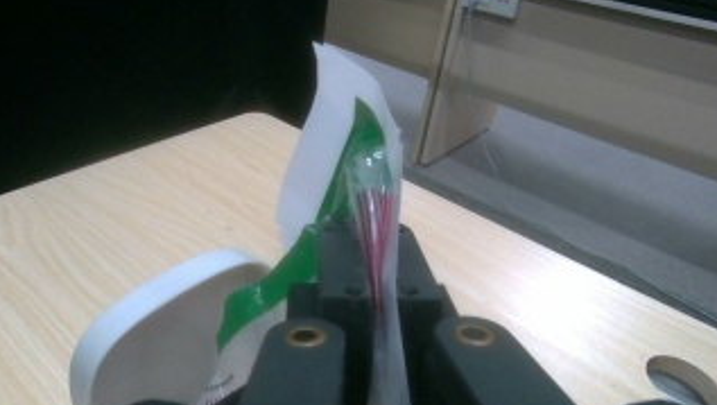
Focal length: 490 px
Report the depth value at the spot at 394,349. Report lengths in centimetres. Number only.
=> 7.6
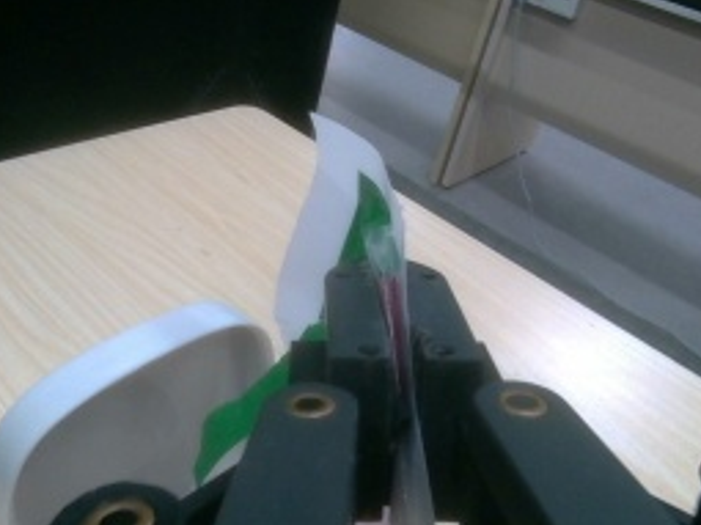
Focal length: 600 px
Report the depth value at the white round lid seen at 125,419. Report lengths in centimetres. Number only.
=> 12.9
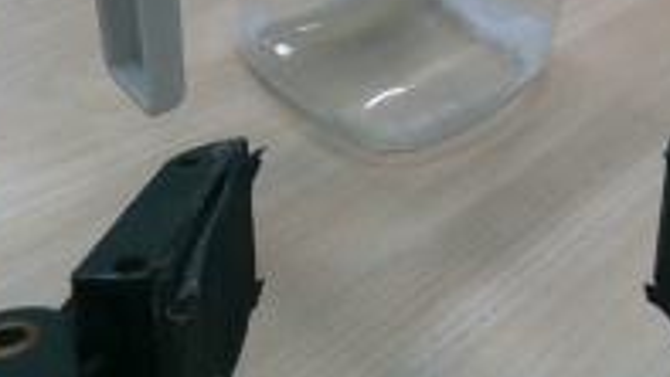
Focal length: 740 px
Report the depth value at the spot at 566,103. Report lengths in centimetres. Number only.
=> 19.3
